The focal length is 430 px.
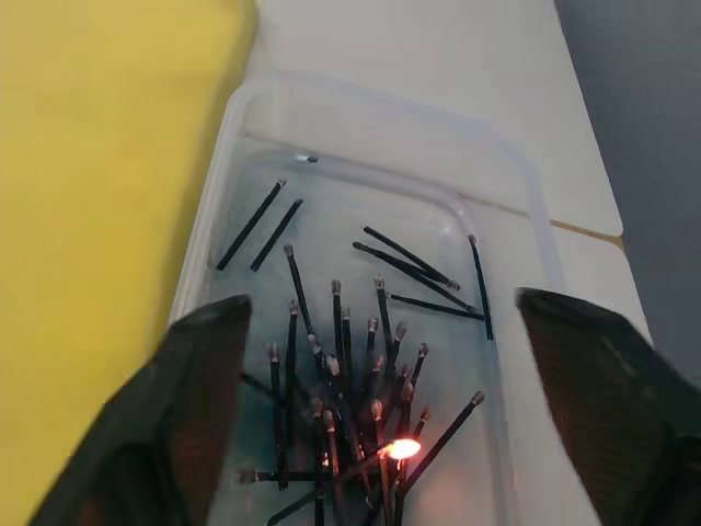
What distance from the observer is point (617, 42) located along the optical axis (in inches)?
16.80

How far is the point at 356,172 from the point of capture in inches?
8.94

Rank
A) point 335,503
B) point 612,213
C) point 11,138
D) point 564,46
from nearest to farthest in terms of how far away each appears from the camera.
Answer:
point 335,503, point 11,138, point 612,213, point 564,46

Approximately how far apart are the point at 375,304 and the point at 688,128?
1.058 ft

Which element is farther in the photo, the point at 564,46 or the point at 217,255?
the point at 564,46

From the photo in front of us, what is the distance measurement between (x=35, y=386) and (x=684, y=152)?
441mm

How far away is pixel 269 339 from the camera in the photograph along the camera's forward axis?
171 mm

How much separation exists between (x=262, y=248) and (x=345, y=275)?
4.0cm

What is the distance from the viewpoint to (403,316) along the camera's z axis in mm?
199

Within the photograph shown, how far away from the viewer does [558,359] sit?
0.09m

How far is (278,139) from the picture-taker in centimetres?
23.0

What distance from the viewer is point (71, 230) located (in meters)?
0.17

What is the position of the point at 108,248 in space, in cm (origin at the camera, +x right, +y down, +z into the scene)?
(-9.7, -0.5, 16.9)

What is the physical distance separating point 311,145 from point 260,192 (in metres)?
0.04

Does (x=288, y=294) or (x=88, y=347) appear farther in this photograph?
(x=288, y=294)

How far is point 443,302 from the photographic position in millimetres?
211

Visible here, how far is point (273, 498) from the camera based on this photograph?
14.6cm

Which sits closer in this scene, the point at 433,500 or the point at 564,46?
the point at 433,500

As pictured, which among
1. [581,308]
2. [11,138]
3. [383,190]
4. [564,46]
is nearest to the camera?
[581,308]

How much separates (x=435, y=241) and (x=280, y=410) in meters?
0.12

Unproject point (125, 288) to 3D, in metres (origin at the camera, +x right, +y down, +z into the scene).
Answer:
(-0.088, 0.011, 0.164)

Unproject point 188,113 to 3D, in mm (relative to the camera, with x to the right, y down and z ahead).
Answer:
(-81, -73, 211)

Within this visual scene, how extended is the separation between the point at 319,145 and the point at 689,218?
292 mm
